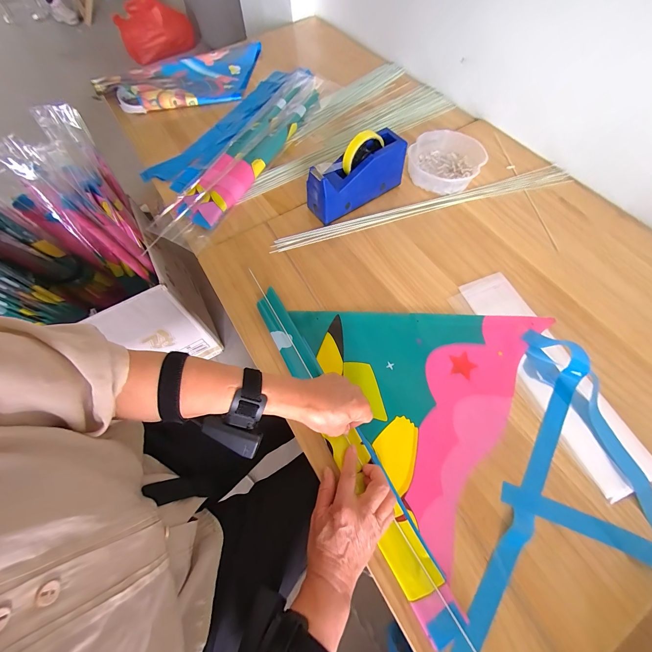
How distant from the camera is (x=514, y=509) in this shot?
374 mm

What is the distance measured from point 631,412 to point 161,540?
2.055 feet

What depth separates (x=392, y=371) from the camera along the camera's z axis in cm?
45.9

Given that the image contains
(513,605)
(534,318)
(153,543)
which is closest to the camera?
(153,543)

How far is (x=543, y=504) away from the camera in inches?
14.85

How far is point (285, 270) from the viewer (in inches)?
21.78

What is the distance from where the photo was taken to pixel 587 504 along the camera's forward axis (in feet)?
1.232

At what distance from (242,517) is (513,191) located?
0.788m

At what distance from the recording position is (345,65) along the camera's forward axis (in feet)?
3.435

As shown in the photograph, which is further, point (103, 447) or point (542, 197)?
point (542, 197)

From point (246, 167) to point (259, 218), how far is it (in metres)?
0.146

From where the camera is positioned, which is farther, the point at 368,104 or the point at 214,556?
the point at 368,104

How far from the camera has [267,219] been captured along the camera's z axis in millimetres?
613

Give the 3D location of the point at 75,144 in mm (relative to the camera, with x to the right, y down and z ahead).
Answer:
(-591, -428, 684)

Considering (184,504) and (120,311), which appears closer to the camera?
(184,504)

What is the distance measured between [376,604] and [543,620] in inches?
21.39

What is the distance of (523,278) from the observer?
532 millimetres

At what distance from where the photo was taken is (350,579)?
322mm

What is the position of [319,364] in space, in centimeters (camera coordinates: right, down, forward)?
(-1.0, 6.3, 46.8)

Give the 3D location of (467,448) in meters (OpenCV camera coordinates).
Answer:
(0.199, 0.172, 0.409)

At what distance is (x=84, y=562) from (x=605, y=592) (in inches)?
20.91

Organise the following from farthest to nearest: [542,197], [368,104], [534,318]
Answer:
1. [368,104]
2. [542,197]
3. [534,318]

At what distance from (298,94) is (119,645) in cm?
103.1
